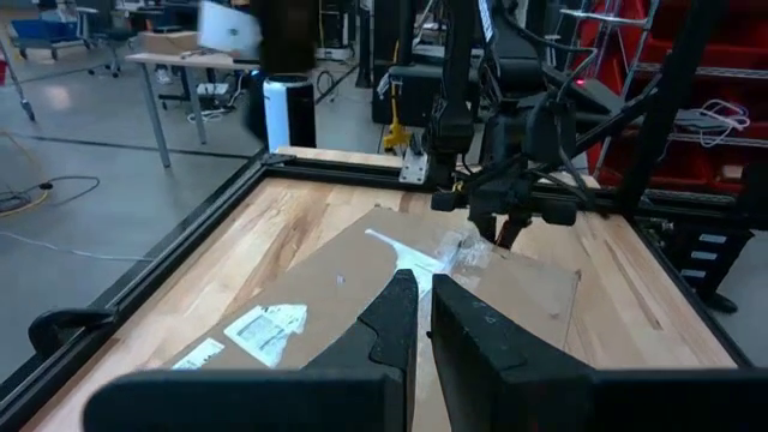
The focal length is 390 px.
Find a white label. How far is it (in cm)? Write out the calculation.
Position in the image: (262, 329)
Edges: (247, 352), (282, 305)
Apparent size = √((282 − 247)² + (352 − 305)²) = 59 px
Actual size ≈ 4.8 cm
Distance from the camera = focal length × actual size ÷ apparent size = 390 × 4.8 ÷ 59 = 31.7 cm
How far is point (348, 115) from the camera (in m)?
3.908
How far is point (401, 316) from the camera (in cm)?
7.6
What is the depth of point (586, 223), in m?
0.722
